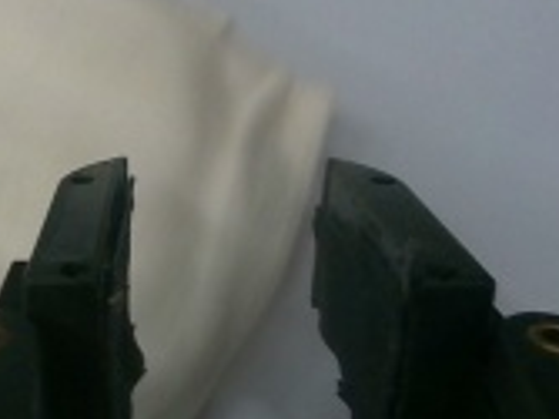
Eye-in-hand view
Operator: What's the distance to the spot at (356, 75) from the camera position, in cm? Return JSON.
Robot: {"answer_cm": 17.4}
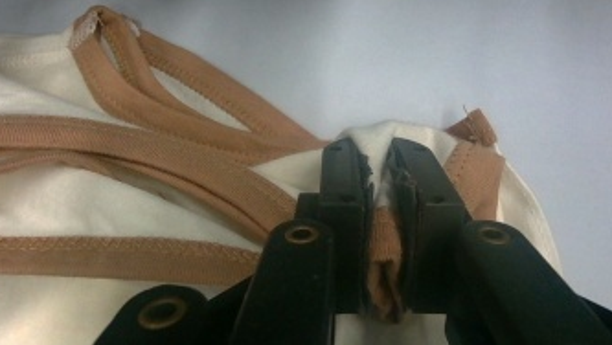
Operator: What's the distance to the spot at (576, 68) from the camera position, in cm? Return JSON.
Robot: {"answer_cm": 12.9}
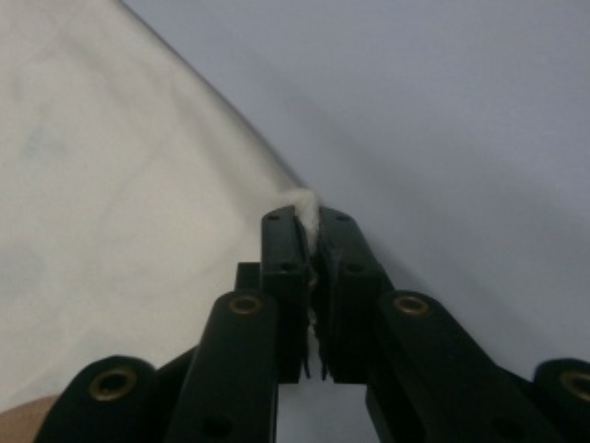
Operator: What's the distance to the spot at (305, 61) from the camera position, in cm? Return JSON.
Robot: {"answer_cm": 16.7}
